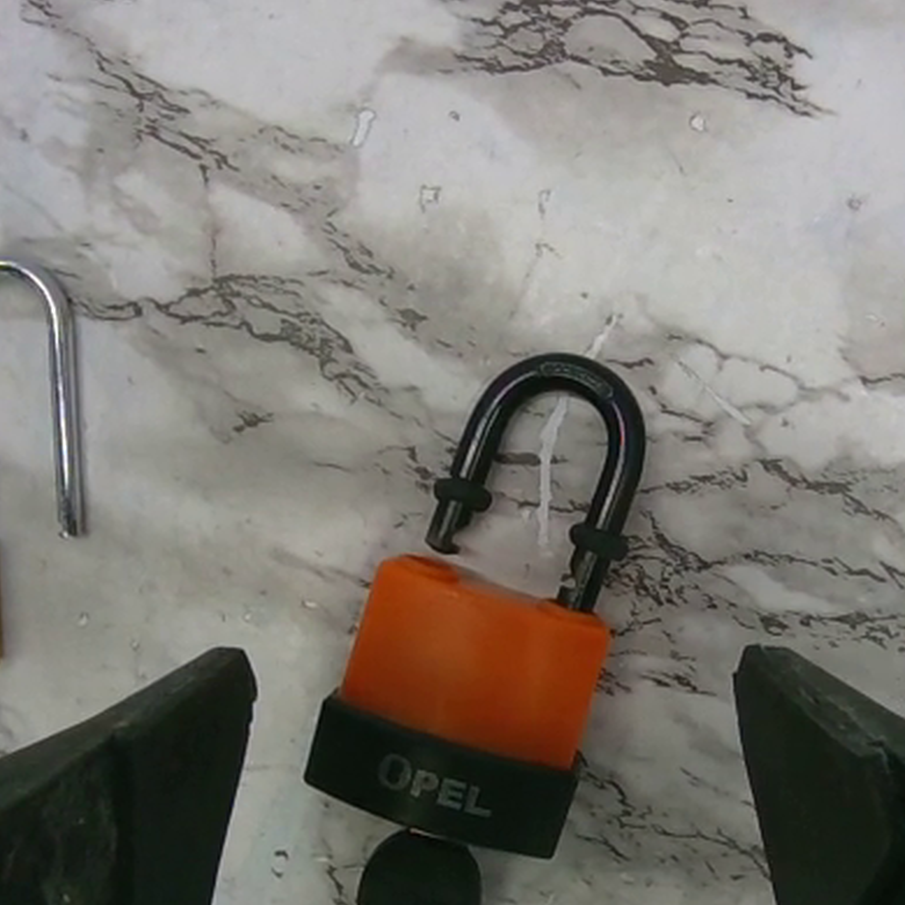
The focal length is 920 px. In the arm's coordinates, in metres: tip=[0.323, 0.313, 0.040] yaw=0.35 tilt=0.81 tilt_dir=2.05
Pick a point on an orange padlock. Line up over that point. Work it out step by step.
Orange padlock: pixel (455, 715)
Spot straight below the gripper: (495, 662)
Error right in the picture ≈ -0.007 m
Error up in the picture ≈ -0.009 m
Picture right, in the arm's axes = (cos(yaw), sin(yaw)) = (cos(0.35), sin(0.35)) = (0.939, 0.343)
Picture up, in the arm's axes = (-sin(yaw), cos(yaw)) = (-0.343, 0.939)
Move = error right * picture right + error up * picture up = -0.007 * (0.939, 0.343) + (-0.009) * (-0.343, 0.939) = (-0.003, -0.011) m
New position = tip + move = (0.323, 0.313) + (-0.003, -0.011) = (0.320, 0.302) m
Distance to move = sqrt((-0.003)^2 + (-0.011)^2) = 0.011 m
Lined up before the move (within 0.02 m)? 0.011 < 0.02, so yes
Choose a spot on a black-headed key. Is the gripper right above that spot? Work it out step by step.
Black-headed key: pixel (421, 882)
Spot straight below the gripper: (495, 662)
Error right in the picture ≈ -0.014 m
Error up in the picture ≈ -0.043 m
Picture right, in the arm's axes = (cos(yaw), sin(yaw)) = (cos(0.35), sin(0.35)) = (0.939, 0.343)
Picture up, in the arm's axes = (-sin(yaw), cos(yaw)) = (-0.343, 0.939)
Move = error right * picture right + error up * picture up = -0.014 * (0.939, 0.343) + (-0.043) * (-0.343, 0.939) = (0.002, -0.045) m
New position = tip + move = (0.323, 0.313) + (0.002, -0.045) = (0.325, 0.268) m
Distance to move = sqrt(0.002^2 + (-0.045)^2) = 0.045 m
Lined up (within 0.02 m)? 0.045 >= 0.02, so no
